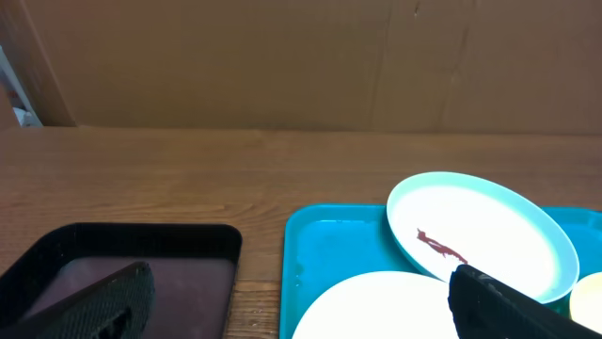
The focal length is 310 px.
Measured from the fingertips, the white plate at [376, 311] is 202 millimetres away.
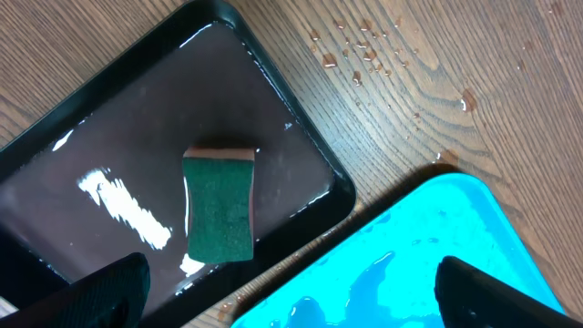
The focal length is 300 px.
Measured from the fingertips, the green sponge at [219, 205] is 146 millimetres away.
